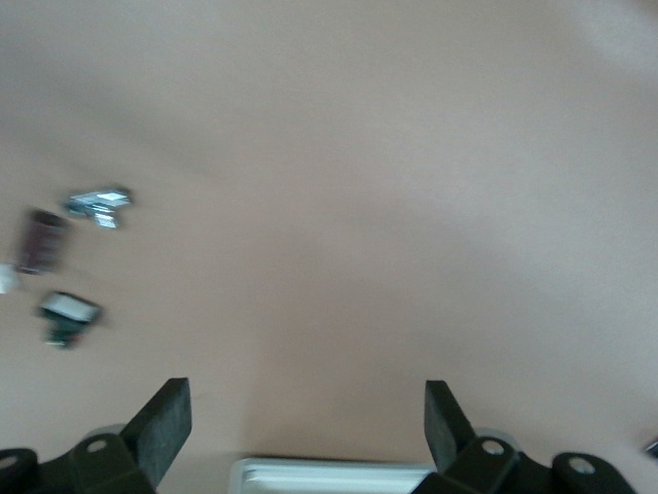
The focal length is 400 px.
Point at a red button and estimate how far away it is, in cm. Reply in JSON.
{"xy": [42, 243], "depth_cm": 39.7}
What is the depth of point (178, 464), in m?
0.533
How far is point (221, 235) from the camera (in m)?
0.428
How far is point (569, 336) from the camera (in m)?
0.517
